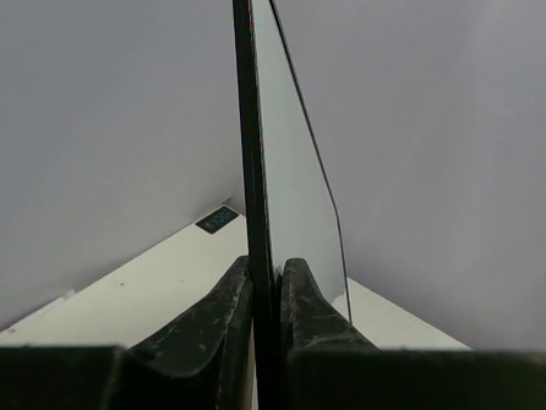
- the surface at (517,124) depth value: 72.1 cm.
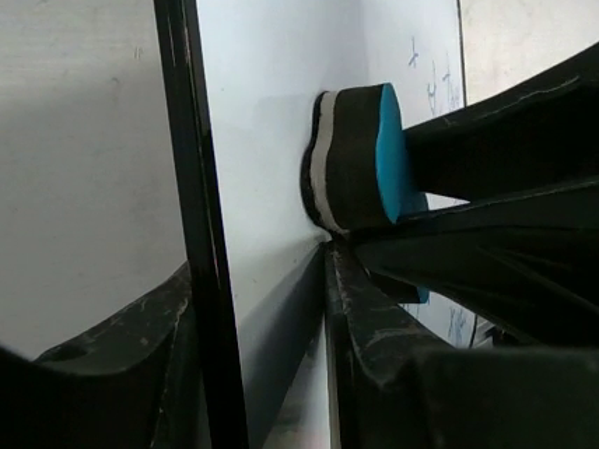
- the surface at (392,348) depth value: 7.8 cm.
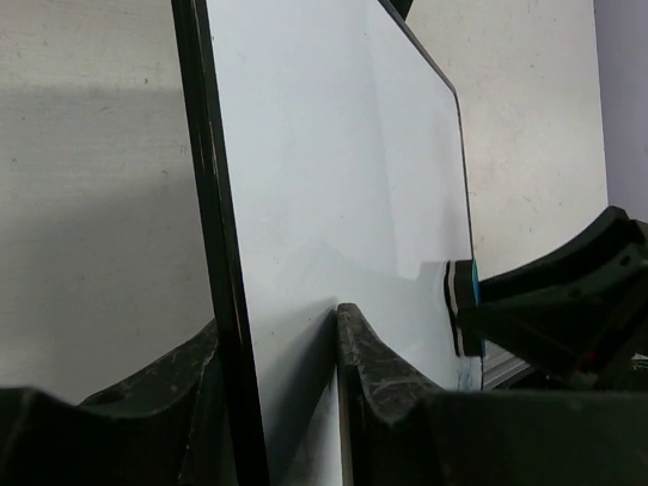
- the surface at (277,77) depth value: 12.8 cm.
